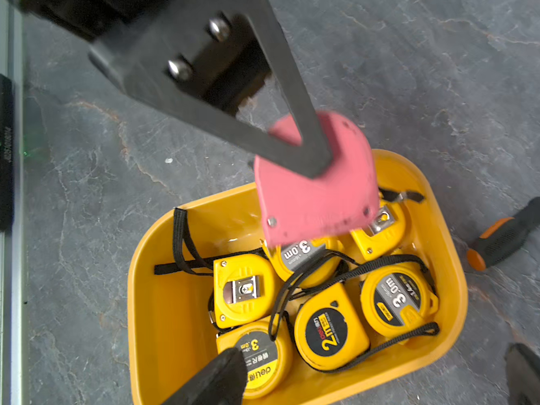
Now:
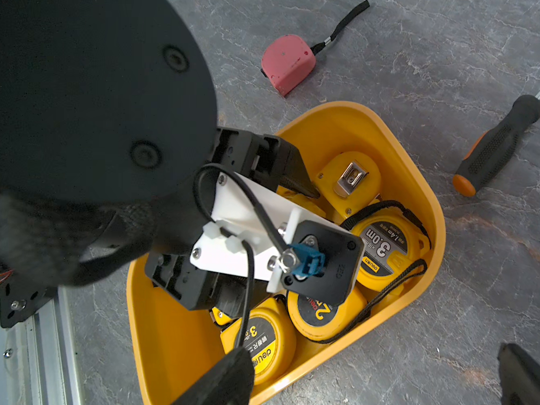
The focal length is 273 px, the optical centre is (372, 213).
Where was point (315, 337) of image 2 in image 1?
[316, 366]
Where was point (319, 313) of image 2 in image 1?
[325, 343]
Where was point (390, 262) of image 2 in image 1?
[403, 314]
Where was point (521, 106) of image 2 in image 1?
[537, 207]
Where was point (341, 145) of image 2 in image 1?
hidden
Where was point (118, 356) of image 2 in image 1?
[81, 320]
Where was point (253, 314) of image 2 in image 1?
[257, 327]
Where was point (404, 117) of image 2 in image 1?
[434, 172]
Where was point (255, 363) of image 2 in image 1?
[251, 377]
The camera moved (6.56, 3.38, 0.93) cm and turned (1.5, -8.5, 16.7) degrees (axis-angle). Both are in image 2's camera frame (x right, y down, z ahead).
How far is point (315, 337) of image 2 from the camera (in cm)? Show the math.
Match in image 1: (316, 366)
Lens distortion: small, but non-square pixels can throw off triangulation
Depth ≈ 21.0 cm
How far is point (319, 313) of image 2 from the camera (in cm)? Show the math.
Match in image 1: (325, 343)
Lens distortion: small, but non-square pixels can throw off triangulation
Depth ≈ 21.4 cm
